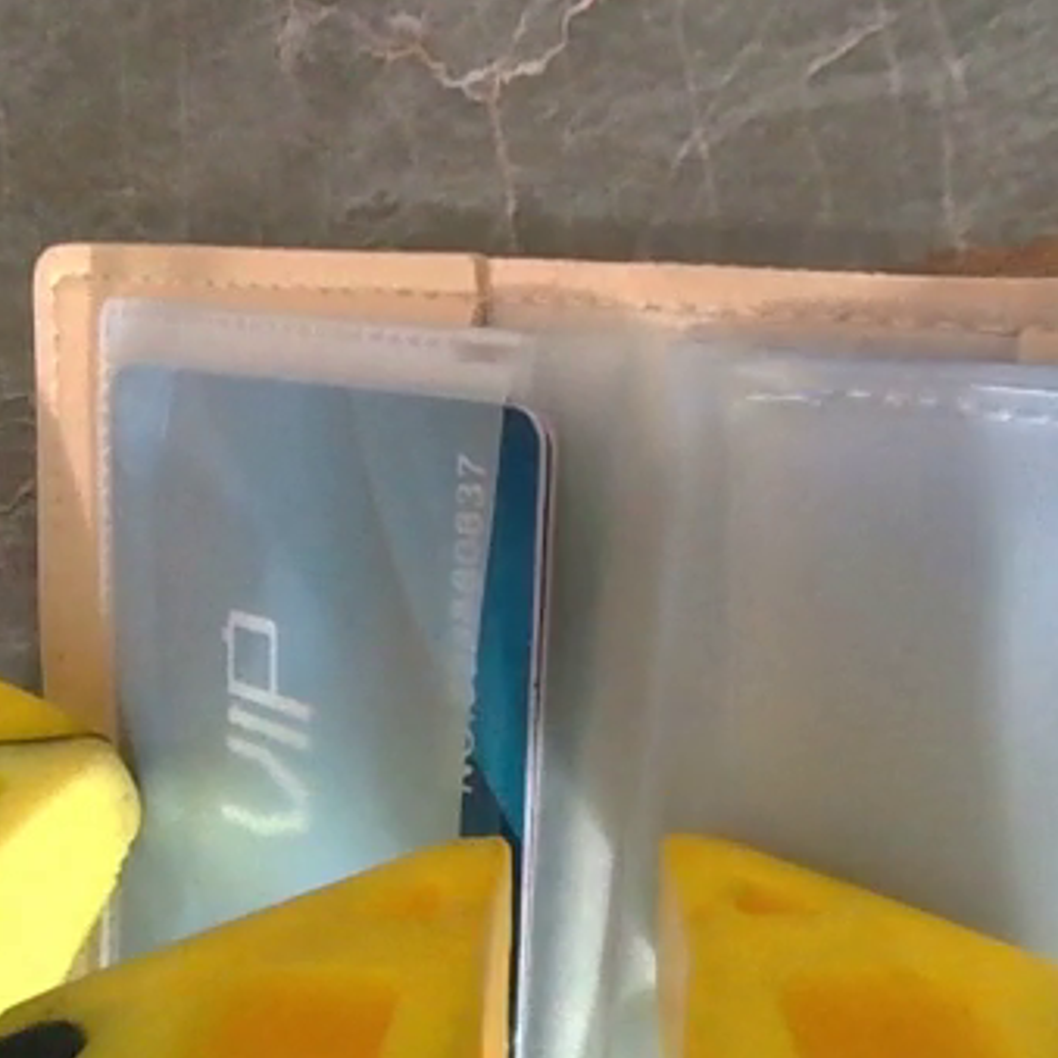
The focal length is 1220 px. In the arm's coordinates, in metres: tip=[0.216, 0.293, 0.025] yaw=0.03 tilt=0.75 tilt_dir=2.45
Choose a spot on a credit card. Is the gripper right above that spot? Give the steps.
Credit card: pixel (307, 635)
Spot straight below the gripper: (636, 870)
Error right in the image ≈ -0.034 m
Error up in the image ≈ 0.017 m
Image right, in the arm's axes = (cos(yaw), sin(yaw)) = (cos(0.03), sin(0.03)) = (1.000, 0.030)
Image up, in the arm's axes = (-sin(yaw), cos(yaw)) = (-0.030, 1.000)
Move = error right · image right + error up · image up = -0.034 · (1.000, 0.030) + 0.017 · (-0.030, 1.000) = (-0.035, 0.016) m
New position = tip + move = (0.216, 0.293) + (-0.035, 0.016) = (0.181, 0.309) m
Distance to move = √((-0.035)² + 0.016²) = 0.038 m
Lined up (within 0.02 m)? 0.038 ≥ 0.02, so no
